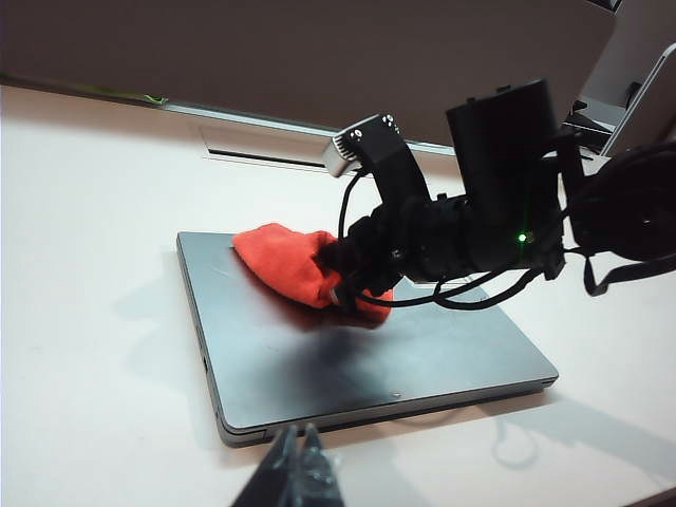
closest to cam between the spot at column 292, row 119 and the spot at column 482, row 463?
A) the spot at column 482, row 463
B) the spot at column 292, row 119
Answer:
A
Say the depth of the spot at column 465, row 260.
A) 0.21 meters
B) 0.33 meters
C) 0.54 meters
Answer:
B
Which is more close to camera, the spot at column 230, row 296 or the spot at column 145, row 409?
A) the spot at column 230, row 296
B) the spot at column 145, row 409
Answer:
B
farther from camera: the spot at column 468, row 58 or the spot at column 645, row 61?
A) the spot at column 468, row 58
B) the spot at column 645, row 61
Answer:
B
